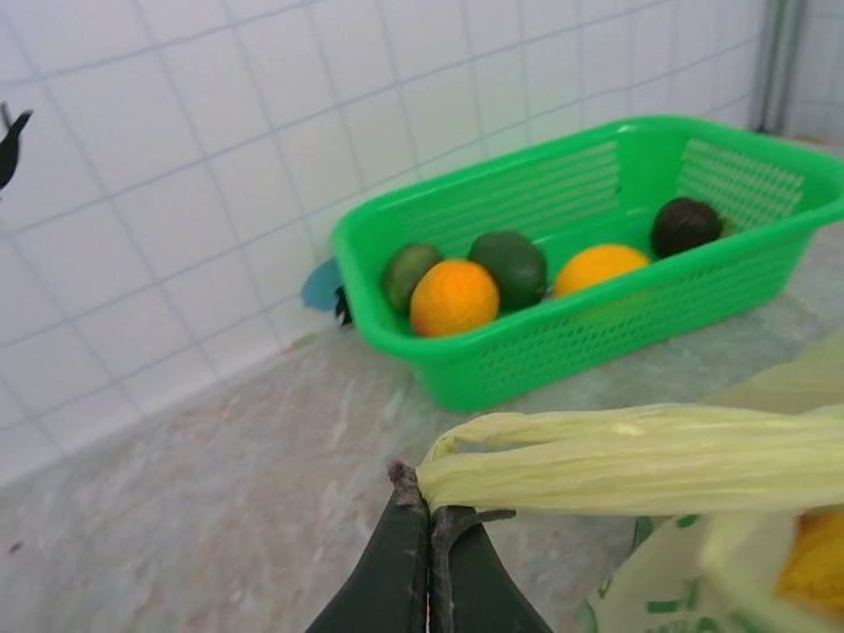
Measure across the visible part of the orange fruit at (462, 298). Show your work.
Actual size ≈ 7.1 cm
Edge pixels: (412, 298), (499, 298)
Size in the image = 499 - 412 = 87 px
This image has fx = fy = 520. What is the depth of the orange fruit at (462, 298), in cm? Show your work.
Depth = focal length * actual size / size in the image = 520 * 7.1 / 87 = 42.4 cm
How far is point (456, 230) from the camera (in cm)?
53.2
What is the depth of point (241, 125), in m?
0.435
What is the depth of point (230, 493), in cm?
38.2
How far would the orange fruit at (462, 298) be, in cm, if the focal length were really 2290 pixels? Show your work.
Depth = focal length * actual size / size in the image = 2290 * 7.1 / 87 = 186.9 cm
